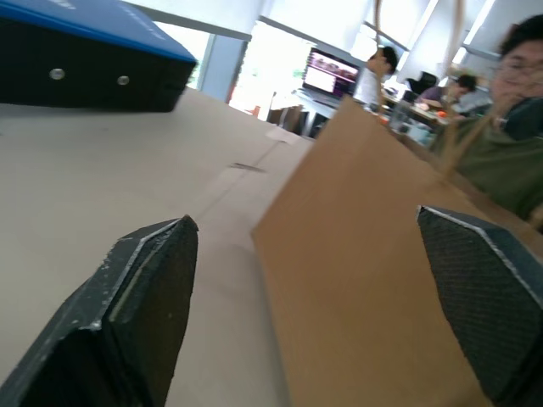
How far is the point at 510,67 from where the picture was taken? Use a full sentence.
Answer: The point at 510,67 is at a depth of 86.3 centimetres.
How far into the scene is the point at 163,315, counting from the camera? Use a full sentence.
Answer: In camera coordinates, the point at 163,315 has a depth of 6.8 centimetres.
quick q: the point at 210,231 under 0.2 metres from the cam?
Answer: No
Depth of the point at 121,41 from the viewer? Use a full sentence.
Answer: The point at 121,41 appears at a camera distance of 40.4 centimetres.
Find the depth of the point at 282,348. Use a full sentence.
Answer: From where the picture was taken, the point at 282,348 is about 21.8 centimetres away.
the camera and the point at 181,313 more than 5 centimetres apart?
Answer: Yes
